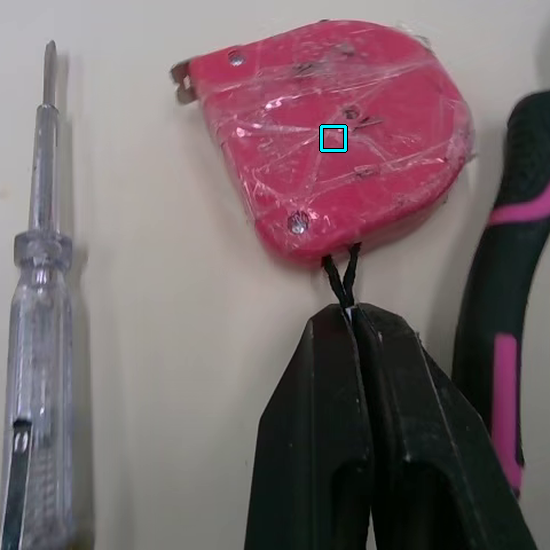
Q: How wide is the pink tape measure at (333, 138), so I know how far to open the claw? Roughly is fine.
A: approx. 6 cm
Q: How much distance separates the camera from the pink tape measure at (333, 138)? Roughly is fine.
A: approx. 10 cm
